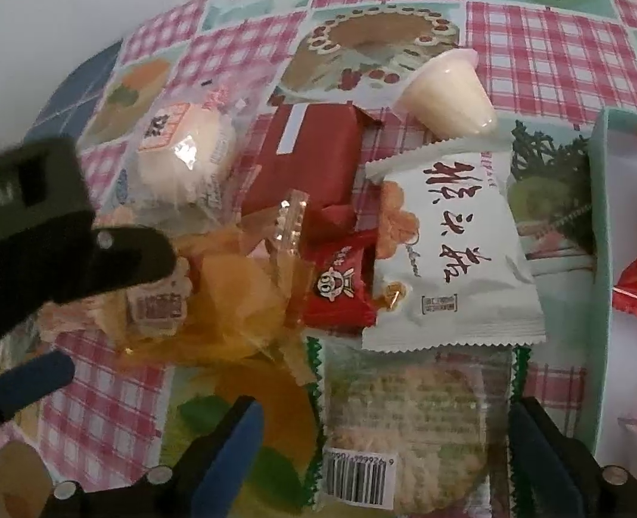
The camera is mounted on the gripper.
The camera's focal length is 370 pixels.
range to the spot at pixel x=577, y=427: 95mm
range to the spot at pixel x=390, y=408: 106mm
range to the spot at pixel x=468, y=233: 123mm
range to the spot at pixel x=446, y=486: 90mm
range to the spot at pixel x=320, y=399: 117mm
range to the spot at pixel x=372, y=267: 136mm
